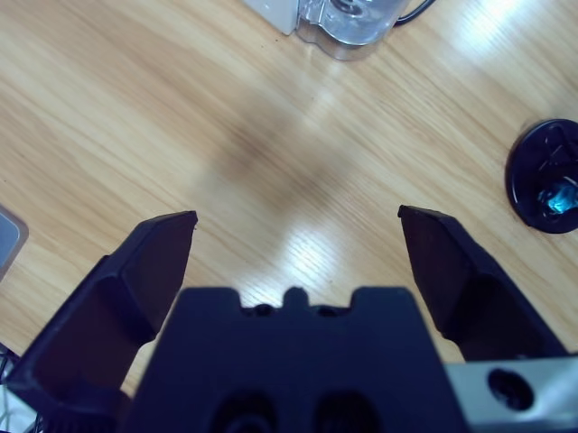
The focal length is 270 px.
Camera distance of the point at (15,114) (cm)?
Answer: 22.3 cm.
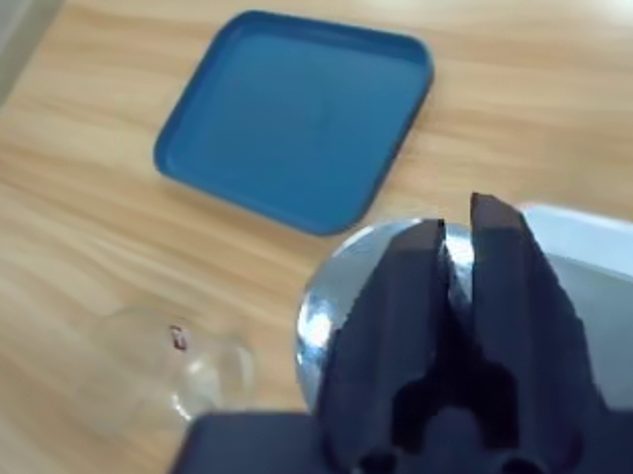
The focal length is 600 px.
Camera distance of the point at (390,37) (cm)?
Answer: 46.0 cm.
